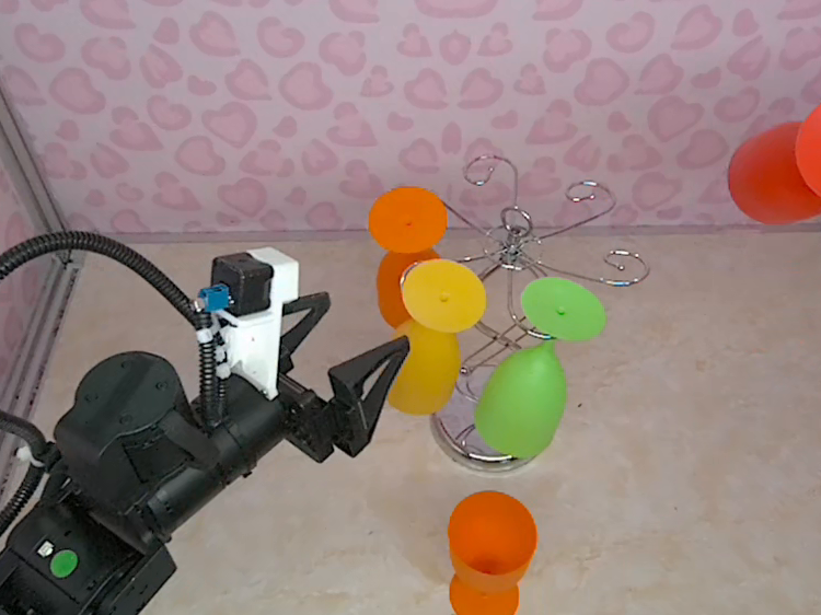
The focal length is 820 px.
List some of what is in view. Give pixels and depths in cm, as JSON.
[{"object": "orange plastic wine glass", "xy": [492, 535], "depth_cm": 76.8}]
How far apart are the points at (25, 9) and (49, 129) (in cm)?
18.0
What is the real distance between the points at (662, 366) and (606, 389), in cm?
8.7
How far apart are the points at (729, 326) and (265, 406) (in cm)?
79.7
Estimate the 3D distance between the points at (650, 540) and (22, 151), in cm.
94.9
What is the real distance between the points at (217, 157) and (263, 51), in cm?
18.3
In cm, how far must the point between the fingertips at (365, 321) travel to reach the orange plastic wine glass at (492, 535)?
28.0
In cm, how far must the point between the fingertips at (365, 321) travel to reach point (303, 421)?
10.9
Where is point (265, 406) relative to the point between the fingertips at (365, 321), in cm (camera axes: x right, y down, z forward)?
-6.1, 5.4, -7.6
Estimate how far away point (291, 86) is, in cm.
107.3
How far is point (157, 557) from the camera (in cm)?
47.3
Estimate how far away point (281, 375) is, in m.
0.526
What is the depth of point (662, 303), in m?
1.142
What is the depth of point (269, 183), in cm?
119.3
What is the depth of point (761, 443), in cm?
101.4
